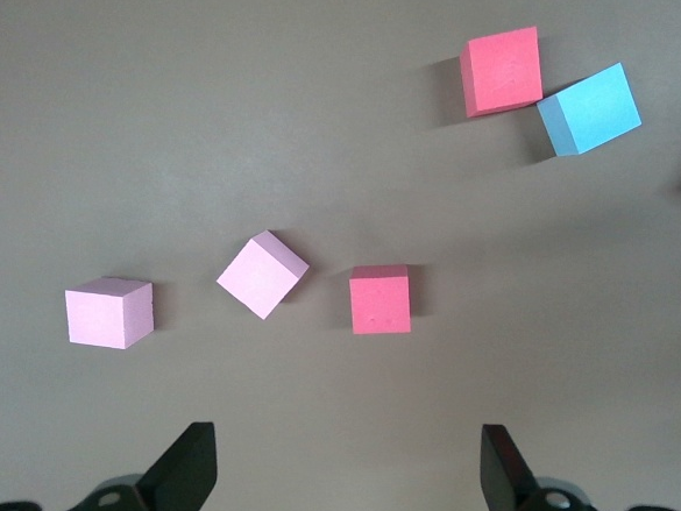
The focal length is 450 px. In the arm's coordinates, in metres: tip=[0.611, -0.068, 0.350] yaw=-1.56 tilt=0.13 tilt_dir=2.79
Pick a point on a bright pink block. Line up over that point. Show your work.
Bright pink block: pixel (378, 286)
Where the gripper would land: (379, 280)
Error right in the picture ~ 0.000 m
Error up in the picture ~ -0.007 m
Picture right, in the arm's axes = (cos(yaw), sin(yaw)) = (cos(-1.56), sin(-1.56)) = (0.011, -1.000)
Picture up, in the arm's axes = (-sin(yaw), cos(yaw)) = (1.000, 0.011)
Move = error right * picture right + error up * picture up = 0.000 * (0.011, -1.000) + (-0.007) * (1.000, 0.011) = (-0.007, 0.000) m
Target = tip + move = (0.611, -0.068) + (-0.007, 0.000) = (0.604, -0.068) m
Distance to move = sqrt((-0.007)**2 + 0.000**2) = 0.007 m
Lined up before moving (within 0.02 m)? 0.007 < 0.02, so yes
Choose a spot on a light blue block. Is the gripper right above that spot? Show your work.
Light blue block: pixel (590, 112)
Where the gripper would land: (379, 280)
Error right in the picture ~ 0.195 m
Error up in the picture ~ 0.157 m
Picture right, in the arm's axes = (cos(yaw), sin(yaw)) = (cos(-1.56), sin(-1.56)) = (0.011, -1.000)
Picture up, in the arm's axes = (-sin(yaw), cos(yaw)) = (1.000, 0.011)
Move = error right * picture right + error up * picture up = 0.195 * (0.011, -1.000) + 0.157 * (1.000, 0.011) = (0.159, -0.193) m
Target = tip + move = (0.611, -0.068) + (0.159, -0.193) = (0.770, -0.261) m
Distance to move = sqrt(0.159**2 + (-0.193)**2) = 0.250 m
Lined up (within 0.02 m)? 0.250 >= 0.02, so no
